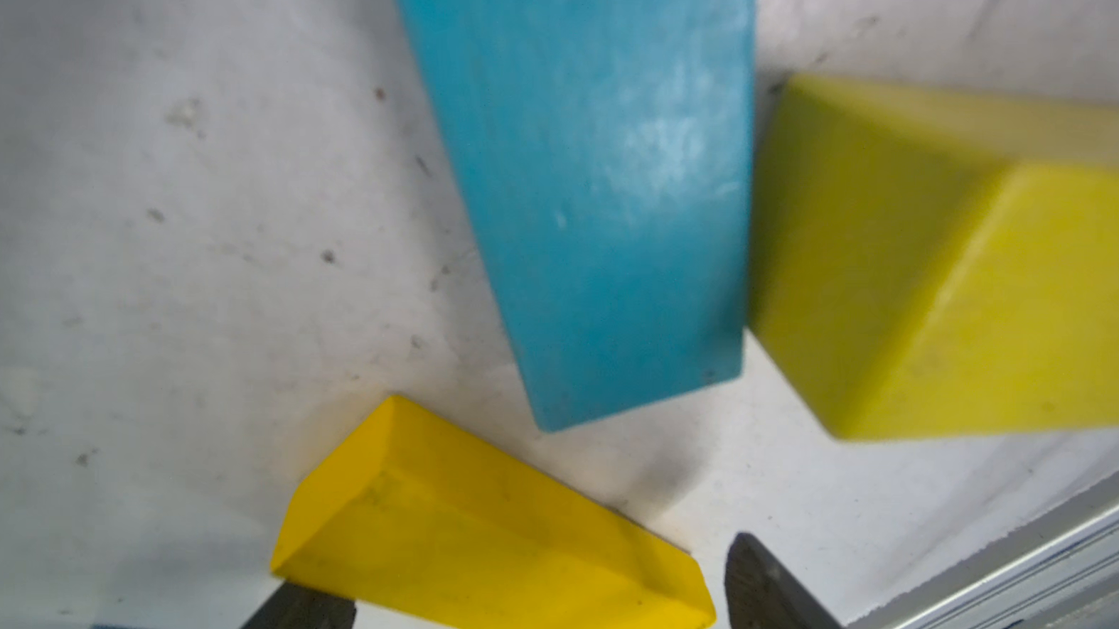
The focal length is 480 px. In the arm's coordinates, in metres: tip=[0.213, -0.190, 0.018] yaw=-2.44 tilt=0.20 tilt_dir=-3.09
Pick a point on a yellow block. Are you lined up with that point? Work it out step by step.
Yellow block: at (472, 542)
Going straight down, the gripper lands at: (526, 555)
Error right in the image ≈ -0.009 m
Error up in the image ≈ 0.025 m
Image right, in the arm's axes = (cos(yaw), sin(yaw)) = (cos(-2.44), sin(-2.44)) = (-0.764, -0.645)
Image up, in the arm's axes = (-sin(yaw), cos(yaw)) = (0.645, -0.764)
Move = error right × image right + error up × image up = -0.009 × (-0.764, -0.645) + 0.025 × (0.645, -0.764) = (0.023, -0.013) m
New position = tip + move = (0.213, -0.190) + (0.023, -0.013) = (0.236, -0.203) m
Distance to move = √(0.023² + (-0.013)²) = 0.026 m
Lined up (within 0.02 m)? 0.026 ≥ 0.02, so no
